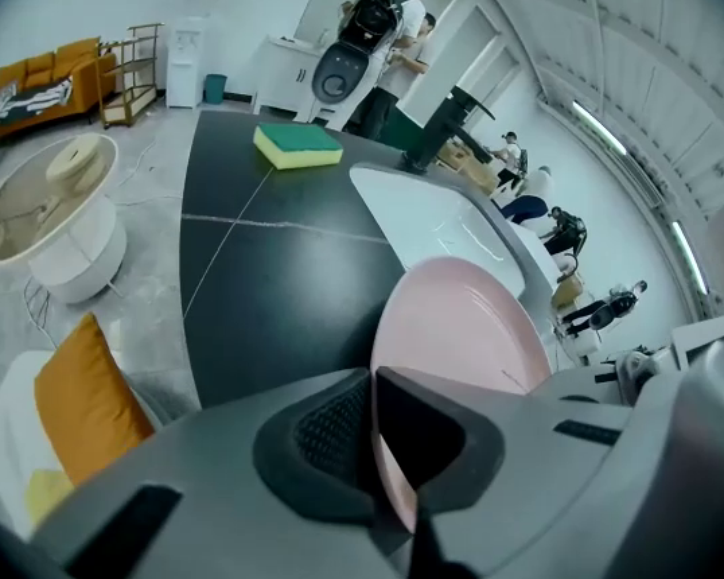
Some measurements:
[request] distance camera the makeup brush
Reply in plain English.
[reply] This image doesn't seem to have a makeup brush in it.
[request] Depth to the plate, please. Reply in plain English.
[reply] 180 millimeters, roughly.
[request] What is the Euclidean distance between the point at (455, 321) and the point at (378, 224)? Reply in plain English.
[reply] That's roughly 129 millimeters.
